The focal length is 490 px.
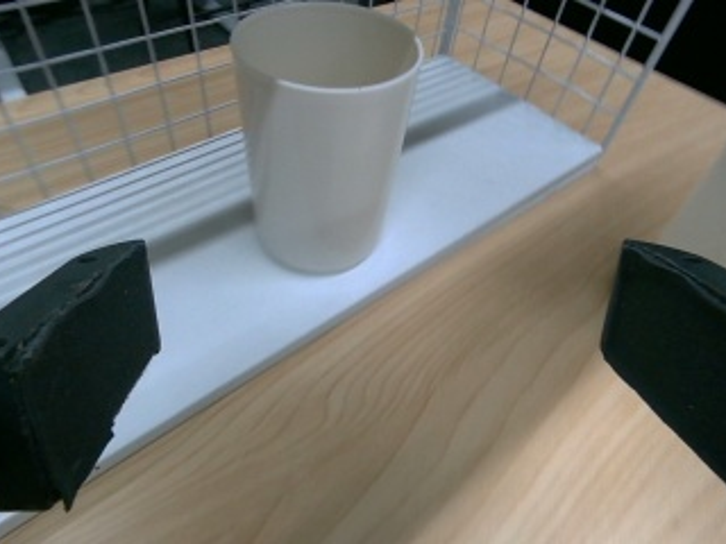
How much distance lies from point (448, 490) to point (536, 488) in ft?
0.12

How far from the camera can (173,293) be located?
0.23 meters

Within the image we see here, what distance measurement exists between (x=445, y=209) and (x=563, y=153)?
111mm

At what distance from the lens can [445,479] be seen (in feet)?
0.67

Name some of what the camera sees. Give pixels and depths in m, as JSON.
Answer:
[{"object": "cup", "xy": [323, 137], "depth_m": 0.179}, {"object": "shelf", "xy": [205, 307], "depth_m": 0.227}]

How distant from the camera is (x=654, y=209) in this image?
33.2 centimetres

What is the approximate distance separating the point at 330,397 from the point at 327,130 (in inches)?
4.62

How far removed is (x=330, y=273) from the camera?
0.798ft

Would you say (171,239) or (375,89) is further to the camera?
(171,239)

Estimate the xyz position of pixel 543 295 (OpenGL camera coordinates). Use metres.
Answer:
(0.099, -0.013, -0.275)

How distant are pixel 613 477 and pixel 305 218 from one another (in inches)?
6.79

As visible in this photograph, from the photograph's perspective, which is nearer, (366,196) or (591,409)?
(366,196)

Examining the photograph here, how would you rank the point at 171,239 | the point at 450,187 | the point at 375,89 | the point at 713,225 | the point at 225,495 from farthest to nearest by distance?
the point at 450,187, the point at 171,239, the point at 713,225, the point at 225,495, the point at 375,89

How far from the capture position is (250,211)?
0.27m

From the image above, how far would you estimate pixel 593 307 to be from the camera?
0.27m

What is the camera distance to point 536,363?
0.807 ft

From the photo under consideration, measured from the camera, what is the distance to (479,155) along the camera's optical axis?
0.33 meters

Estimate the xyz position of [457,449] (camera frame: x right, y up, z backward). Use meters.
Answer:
(0.040, -0.077, -0.213)
